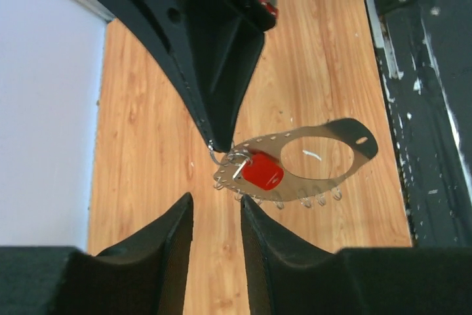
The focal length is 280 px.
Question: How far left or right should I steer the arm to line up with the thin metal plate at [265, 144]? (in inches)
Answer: 1.3in right

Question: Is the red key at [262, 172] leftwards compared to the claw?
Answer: No

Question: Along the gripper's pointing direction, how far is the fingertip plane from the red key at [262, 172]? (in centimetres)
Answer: 3.8cm

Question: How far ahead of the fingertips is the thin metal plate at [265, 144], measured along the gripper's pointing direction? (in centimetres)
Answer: 4.6cm

